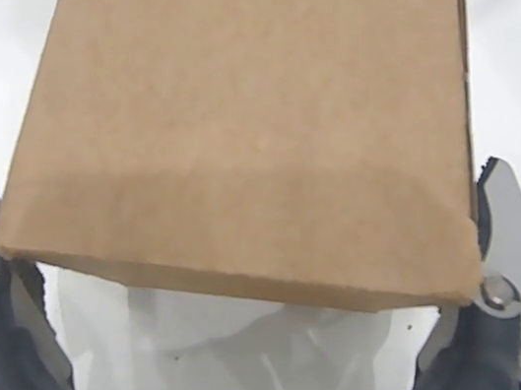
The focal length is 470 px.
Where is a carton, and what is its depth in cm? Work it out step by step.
Location: (252, 87)
Opposite edges: (34, 83), (467, 90)
Apparent size = √((467 - 34)² + (90 - 83)²) = 433 px
Actual size ≈ 7.8 cm
Depth = focal length × actual size / apparent size = 470 × 7.8 / 433 = 8.5 cm
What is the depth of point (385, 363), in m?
0.139
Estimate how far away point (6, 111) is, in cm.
17.9
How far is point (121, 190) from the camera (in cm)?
7.7
